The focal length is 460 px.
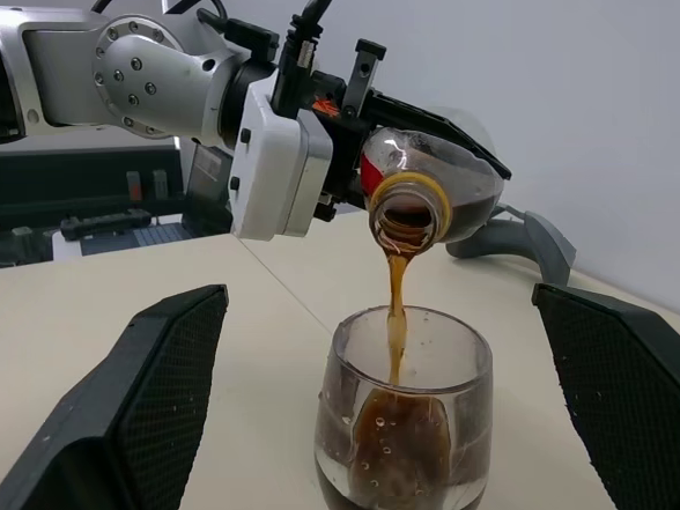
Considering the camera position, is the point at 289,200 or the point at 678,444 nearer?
the point at 678,444

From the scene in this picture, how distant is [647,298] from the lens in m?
0.56

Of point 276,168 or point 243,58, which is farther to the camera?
point 243,58

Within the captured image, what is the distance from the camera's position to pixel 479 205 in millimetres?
187

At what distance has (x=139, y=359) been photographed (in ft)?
0.21

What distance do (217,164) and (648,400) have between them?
0.83 meters

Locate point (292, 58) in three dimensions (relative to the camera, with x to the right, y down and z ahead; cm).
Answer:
(-1.7, -7.1, 16.4)

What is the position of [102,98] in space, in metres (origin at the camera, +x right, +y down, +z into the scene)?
(-0.114, -0.075, 0.216)

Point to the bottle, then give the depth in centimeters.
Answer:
(428, 191), 16.3 centimeters

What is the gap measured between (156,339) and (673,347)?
0.08 m

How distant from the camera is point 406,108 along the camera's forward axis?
204mm

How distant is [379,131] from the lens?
19.4cm

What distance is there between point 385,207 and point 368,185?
2.3cm

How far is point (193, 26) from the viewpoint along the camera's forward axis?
0.21 metres

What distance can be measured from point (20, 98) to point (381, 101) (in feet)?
0.55

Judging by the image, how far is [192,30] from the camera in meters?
0.21

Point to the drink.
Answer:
(398, 307)

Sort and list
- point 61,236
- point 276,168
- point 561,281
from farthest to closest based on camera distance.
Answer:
point 61,236 > point 561,281 > point 276,168

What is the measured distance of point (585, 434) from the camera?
82 mm
